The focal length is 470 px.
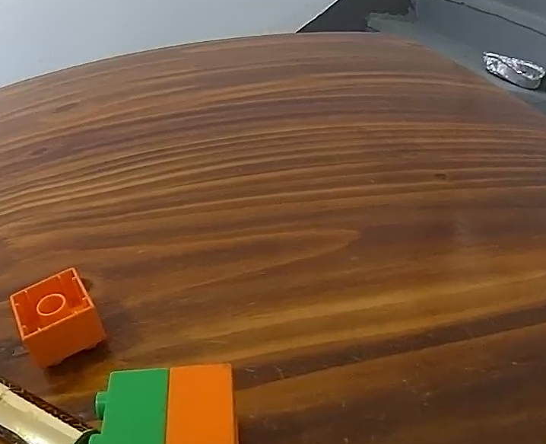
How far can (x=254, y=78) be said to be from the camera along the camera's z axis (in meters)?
0.466

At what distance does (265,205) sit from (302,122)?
126 millimetres

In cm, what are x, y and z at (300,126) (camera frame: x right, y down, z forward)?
(2.3, -7.4, 35.6)

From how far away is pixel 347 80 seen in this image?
0.461m

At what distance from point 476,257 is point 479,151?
13.8 centimetres

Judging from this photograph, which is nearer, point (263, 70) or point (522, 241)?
point (522, 241)

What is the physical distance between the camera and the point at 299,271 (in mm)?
214

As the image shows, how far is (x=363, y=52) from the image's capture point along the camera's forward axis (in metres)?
0.567

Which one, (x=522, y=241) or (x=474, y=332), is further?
(x=522, y=241)

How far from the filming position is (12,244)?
0.798 feet

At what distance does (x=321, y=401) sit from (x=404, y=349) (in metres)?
0.043

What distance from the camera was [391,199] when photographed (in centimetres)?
26.7

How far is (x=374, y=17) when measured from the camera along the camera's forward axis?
1.746m

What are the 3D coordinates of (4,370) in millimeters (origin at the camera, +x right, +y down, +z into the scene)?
(-113, 59, 166)

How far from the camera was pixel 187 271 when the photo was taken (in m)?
0.215

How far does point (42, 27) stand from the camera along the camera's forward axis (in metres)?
1.515

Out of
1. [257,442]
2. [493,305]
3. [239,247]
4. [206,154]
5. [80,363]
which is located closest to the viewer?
[257,442]

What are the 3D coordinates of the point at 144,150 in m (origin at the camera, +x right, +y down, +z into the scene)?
(-0.092, -0.055, 0.334)

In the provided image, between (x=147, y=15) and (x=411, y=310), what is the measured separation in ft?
5.599

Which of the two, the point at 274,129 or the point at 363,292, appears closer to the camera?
the point at 363,292

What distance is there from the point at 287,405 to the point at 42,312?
0.104 m

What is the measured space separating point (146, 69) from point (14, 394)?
1.566 feet

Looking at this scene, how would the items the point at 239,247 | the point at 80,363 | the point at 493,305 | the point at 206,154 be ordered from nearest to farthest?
the point at 80,363 < the point at 493,305 < the point at 239,247 < the point at 206,154
